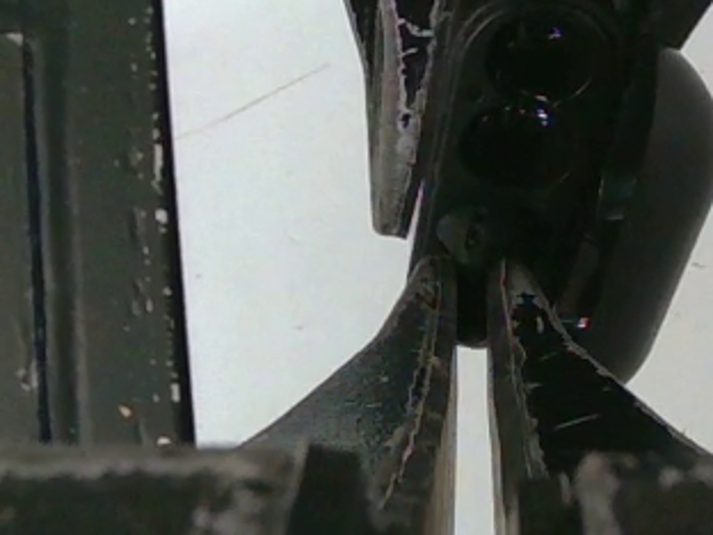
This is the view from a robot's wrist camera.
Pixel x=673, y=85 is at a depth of 13 cm.
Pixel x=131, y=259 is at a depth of 45 cm.
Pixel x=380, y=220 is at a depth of 16 cm.
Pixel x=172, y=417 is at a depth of 44 cm.
